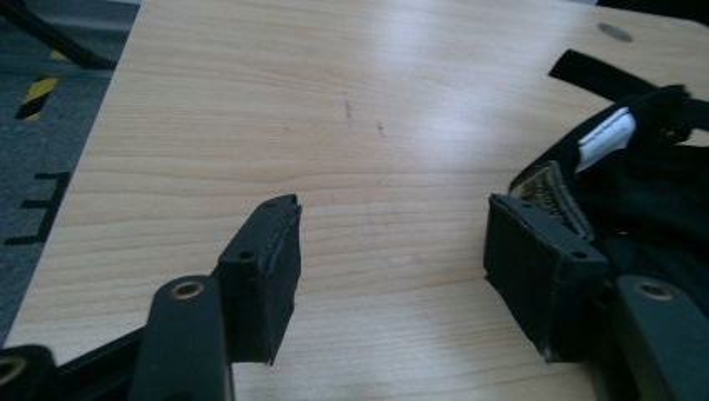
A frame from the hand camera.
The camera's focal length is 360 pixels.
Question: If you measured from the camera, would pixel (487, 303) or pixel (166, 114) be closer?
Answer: pixel (487, 303)

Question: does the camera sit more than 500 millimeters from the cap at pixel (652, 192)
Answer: no

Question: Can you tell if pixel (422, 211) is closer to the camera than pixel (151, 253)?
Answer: no

